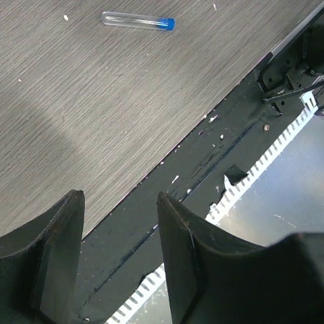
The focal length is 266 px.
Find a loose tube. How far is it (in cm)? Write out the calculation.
Location: (137, 22)
Opposite edges: (100, 17), (174, 25)
Size in the image = sqrt((174 - 100)^2 + (25 - 17)^2) = 74 px
Actual size ≈ 8.4 cm
Distance = focal length * actual size / size in the image = 266 * 8.4 / 74 = 30.2 cm
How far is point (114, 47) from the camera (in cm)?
29.2
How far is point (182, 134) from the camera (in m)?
0.336
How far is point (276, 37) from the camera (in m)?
0.365
